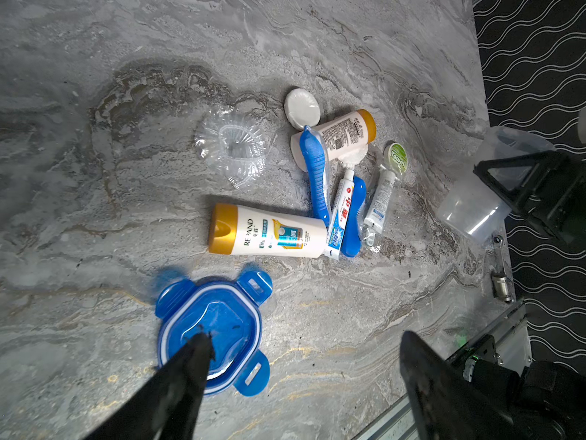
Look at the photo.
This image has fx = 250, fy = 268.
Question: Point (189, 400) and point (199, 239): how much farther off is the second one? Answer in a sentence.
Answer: The camera's distance to point (199, 239) is greater than its distance to point (189, 400) by 5.7 inches.

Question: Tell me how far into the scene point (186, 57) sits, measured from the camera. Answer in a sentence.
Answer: The scene depth at point (186, 57) is 9.0 inches.

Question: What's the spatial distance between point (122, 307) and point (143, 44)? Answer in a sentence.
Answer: Point (122, 307) and point (143, 44) are 8.0 inches apart.

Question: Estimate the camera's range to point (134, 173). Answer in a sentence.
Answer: Point (134, 173) lies at roughly 8.1 inches from the camera.

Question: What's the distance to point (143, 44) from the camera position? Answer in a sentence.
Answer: The camera sees point (143, 44) at a depth of 8.3 inches.

